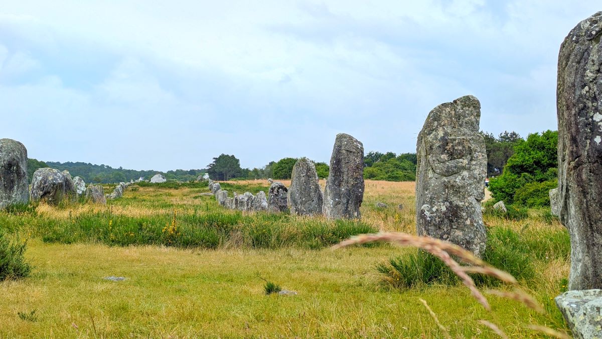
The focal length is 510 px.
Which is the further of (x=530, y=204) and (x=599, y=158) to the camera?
(x=530, y=204)

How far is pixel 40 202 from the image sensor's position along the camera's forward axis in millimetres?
20172

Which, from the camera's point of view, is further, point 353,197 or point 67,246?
point 353,197

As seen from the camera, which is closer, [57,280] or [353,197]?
[57,280]

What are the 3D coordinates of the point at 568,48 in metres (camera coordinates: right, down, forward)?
(2.68, -1.21, 5.08)

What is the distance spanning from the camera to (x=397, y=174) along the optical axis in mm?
61969

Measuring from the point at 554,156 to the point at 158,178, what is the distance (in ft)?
206

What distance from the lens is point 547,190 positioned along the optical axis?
68.4 ft

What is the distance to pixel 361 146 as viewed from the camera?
17969 mm

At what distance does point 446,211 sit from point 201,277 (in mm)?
4347

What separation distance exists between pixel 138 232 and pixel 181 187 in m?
34.8

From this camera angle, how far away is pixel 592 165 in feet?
15.3

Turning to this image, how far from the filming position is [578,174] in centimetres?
478

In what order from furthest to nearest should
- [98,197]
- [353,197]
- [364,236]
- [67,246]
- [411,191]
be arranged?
[411,191], [98,197], [353,197], [67,246], [364,236]

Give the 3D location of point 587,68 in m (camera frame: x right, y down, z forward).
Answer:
(2.73, -0.97, 4.85)

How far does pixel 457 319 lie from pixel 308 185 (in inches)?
586

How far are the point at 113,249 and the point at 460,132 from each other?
324 inches

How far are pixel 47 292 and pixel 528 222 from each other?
38.7ft

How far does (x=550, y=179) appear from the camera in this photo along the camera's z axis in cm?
2197

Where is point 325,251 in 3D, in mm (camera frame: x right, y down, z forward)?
(596, 1975, 12188)

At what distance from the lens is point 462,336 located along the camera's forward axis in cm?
354

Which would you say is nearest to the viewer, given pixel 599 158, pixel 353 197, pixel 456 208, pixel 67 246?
pixel 599 158

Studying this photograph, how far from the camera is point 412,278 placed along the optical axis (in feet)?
24.5
